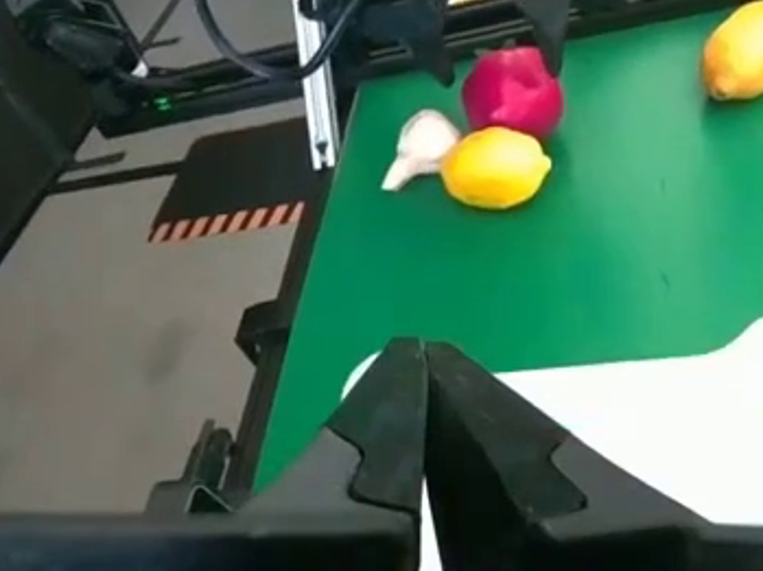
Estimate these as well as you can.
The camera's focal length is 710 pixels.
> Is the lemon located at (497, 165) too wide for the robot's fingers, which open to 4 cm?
yes
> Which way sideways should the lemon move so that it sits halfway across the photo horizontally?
left
